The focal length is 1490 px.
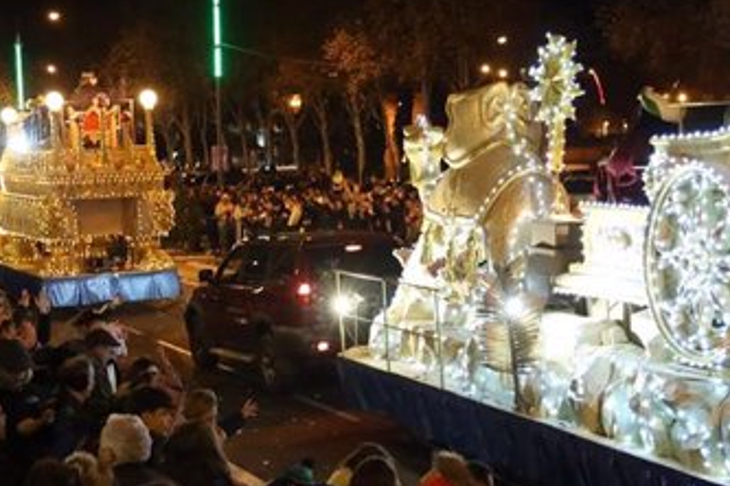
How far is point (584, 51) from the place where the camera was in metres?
60.6

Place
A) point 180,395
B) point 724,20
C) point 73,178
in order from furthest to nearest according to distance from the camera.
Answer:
point 724,20 > point 73,178 > point 180,395

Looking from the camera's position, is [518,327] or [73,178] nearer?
[518,327]

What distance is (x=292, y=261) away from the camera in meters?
16.2

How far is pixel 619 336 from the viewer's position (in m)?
11.5

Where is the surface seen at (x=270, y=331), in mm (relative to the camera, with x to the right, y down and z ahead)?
(-1026, 966, 16203)

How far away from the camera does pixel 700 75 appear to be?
1535 inches

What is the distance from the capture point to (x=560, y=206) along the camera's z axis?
13.1 meters

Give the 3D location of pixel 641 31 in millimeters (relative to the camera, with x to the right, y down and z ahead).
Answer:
(6667, -5107, 36272)

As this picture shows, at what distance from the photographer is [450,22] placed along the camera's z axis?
4558 cm

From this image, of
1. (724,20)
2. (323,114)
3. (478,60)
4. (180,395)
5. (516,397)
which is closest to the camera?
(180,395)

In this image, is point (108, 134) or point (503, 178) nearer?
point (503, 178)

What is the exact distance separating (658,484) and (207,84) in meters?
51.1

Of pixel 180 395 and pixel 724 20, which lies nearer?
pixel 180 395

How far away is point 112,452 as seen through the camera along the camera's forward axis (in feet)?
20.9

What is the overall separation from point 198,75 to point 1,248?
106 ft

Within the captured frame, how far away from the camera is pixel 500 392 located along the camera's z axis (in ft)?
40.2

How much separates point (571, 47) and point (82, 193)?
13.5 m

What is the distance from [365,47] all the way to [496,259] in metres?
35.3

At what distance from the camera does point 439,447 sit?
42.2 feet

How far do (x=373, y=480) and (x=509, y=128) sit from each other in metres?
7.44

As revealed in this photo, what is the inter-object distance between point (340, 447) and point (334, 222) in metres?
16.3

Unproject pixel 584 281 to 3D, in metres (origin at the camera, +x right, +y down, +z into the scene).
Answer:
(1.74, 0.31, 11.89)
